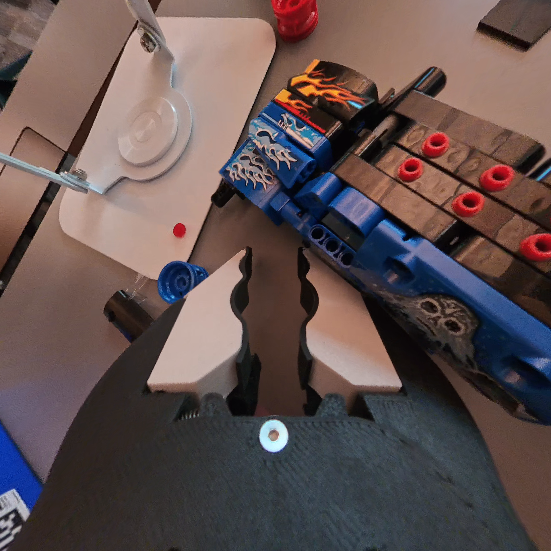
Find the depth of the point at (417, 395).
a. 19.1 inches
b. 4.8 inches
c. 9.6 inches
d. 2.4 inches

d

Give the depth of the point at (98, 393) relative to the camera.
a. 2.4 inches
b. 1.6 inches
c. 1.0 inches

a

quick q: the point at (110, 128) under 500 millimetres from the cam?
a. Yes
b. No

a

